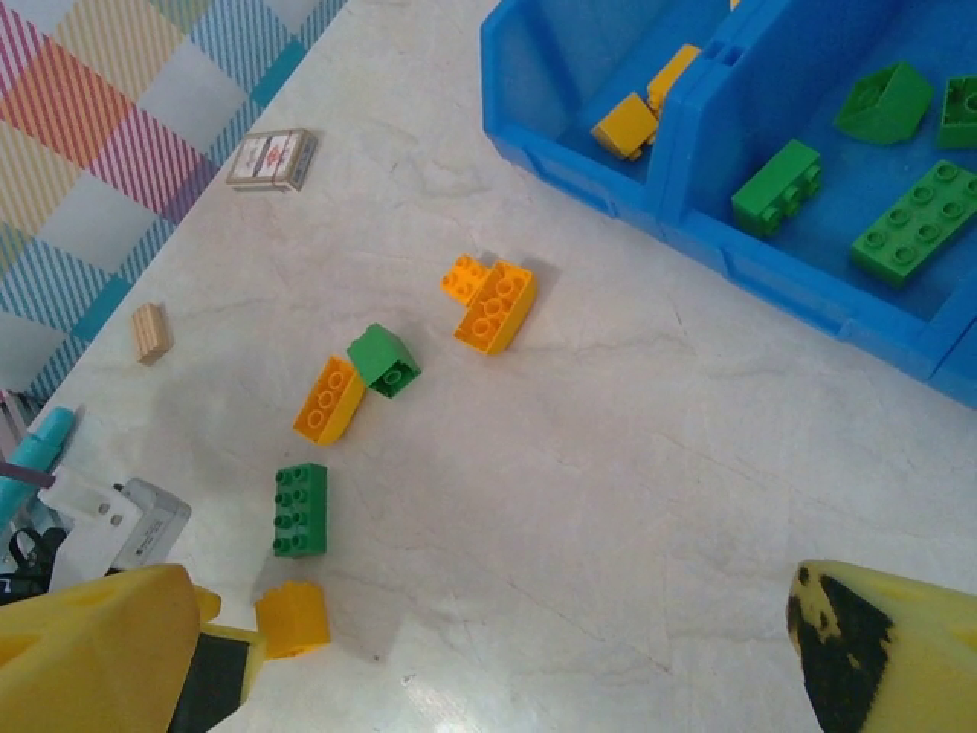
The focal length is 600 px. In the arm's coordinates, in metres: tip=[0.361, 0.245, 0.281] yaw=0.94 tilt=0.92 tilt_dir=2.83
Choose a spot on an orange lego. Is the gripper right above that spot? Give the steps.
Orange lego: at (327, 413)
Going straight down, the gripper lands at: (680, 610)
Offset right in the image ≈ -0.233 m
Offset up in the image ≈ 0.139 m
Image right, in the arm's axes = (cos(yaw), sin(yaw)) = (cos(0.94), sin(0.94)) = (0.590, 0.808)
Image up, in the arm's axes = (-sin(yaw), cos(yaw)) = (-0.808, 0.590)
Move = offset right × image right + offset up × image up = -0.233 × (0.590, 0.808) + 0.139 × (-0.808, 0.590) = (-0.250, -0.106) m
Target = tip + move = (0.361, 0.245) + (-0.250, -0.106) = (0.111, 0.139) m
Length of the move = √((-0.250)² + (-0.106)²) = 0.272 m
Lined up (within 0.02 m)? 0.272 ≥ 0.02, so no
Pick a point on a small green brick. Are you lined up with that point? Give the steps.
Small green brick: at (924, 220)
Going straight down, the gripper lands at: (680, 610)
Offset right in the image ≈ 0.151 m
Offset up in the image ≈ 0.186 m
Image right, in the arm's axes = (cos(yaw), sin(yaw)) = (cos(0.94), sin(0.94)) = (0.590, 0.808)
Image up, in the arm's axes = (-sin(yaw), cos(yaw)) = (-0.808, 0.590)
Move = offset right × image right + offset up × image up = 0.151 × (0.590, 0.808) + 0.186 × (-0.808, 0.590) = (-0.061, 0.232) m
Target = tip + move = (0.361, 0.245) + (-0.061, 0.232) = (0.300, 0.477) m
Length of the move = √((-0.061)² + 0.232²) = 0.240 m
Lined up (within 0.02 m)? 0.240 ≥ 0.02, so no
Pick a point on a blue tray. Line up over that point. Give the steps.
Blue tray: at (779, 64)
Going straight down, the gripper lands at: (680, 610)
Offset right in the image ≈ 0.094 m
Offset up in the image ≈ 0.257 m
Image right, in the arm's axes = (cos(yaw), sin(yaw)) = (cos(0.94), sin(0.94)) = (0.590, 0.808)
Image up, in the arm's axes = (-sin(yaw), cos(yaw)) = (-0.808, 0.590)
Move = offset right × image right + offset up × image up = 0.094 × (0.590, 0.808) + 0.257 × (-0.808, 0.590) = (-0.152, 0.228) m
Target = tip + move = (0.361, 0.245) + (-0.152, 0.228) = (0.209, 0.473) m
Length of the move = √((-0.152)² + 0.228²) = 0.274 m
Already lined up (within 0.02 m)? 0.274 ≥ 0.02, so no
